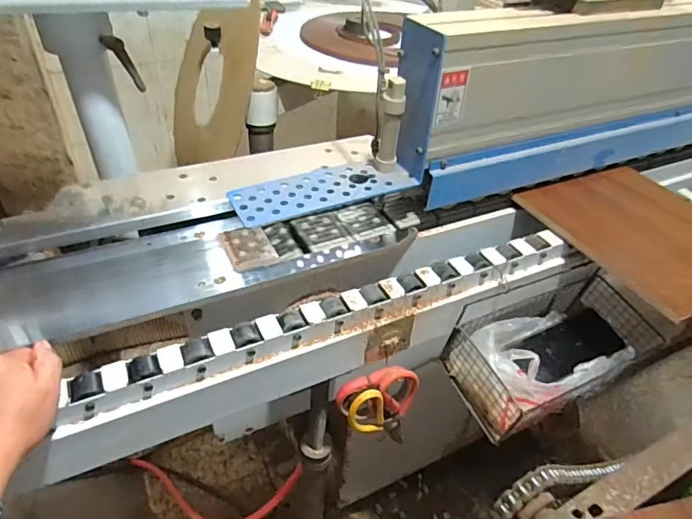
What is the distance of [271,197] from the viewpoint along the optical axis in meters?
0.578

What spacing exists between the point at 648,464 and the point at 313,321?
0.611 metres

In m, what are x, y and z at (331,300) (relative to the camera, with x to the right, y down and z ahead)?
(-0.016, 0.045, 0.542)

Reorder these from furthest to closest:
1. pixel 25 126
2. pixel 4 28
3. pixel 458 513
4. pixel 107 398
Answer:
pixel 25 126 → pixel 4 28 → pixel 458 513 → pixel 107 398

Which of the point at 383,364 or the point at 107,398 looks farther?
the point at 383,364

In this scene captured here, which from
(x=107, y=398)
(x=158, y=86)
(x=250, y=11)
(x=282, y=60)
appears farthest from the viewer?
(x=158, y=86)

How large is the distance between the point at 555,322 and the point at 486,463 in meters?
0.825

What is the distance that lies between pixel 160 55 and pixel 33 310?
1502 millimetres

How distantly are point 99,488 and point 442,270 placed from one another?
1.135m

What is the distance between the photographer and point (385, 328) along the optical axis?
22.31 inches

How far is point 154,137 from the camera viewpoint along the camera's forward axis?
2.157m

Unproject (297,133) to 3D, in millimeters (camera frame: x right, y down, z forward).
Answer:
(-234, -600, 2323)

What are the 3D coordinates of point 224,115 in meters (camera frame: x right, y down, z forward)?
(-0.292, -0.348, 1.175)

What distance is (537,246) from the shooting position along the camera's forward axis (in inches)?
25.39

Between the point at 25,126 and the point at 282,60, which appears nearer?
the point at 282,60

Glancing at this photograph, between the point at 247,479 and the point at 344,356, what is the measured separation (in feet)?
3.057

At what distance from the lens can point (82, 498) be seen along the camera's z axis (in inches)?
47.79

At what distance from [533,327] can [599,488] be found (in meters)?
0.257

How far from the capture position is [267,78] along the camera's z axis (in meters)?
1.099

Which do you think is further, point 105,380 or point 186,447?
point 186,447

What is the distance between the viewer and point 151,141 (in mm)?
2156

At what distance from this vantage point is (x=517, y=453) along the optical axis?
1401 millimetres

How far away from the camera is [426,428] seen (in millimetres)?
1159
